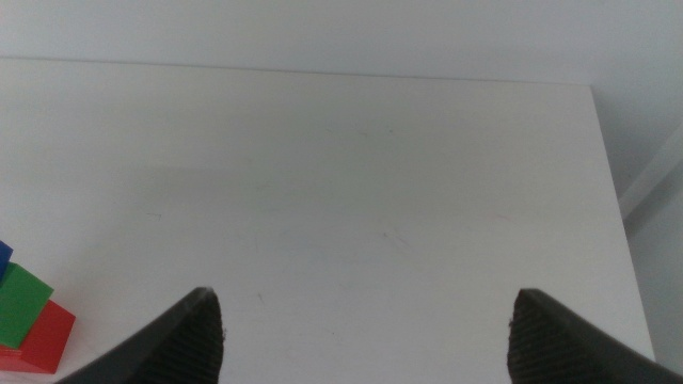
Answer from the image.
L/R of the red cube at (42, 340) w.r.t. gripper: Left
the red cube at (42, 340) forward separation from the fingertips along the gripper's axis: 21.6cm
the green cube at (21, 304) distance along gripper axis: 20.0cm
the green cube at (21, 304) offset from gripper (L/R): Left by 23.9cm
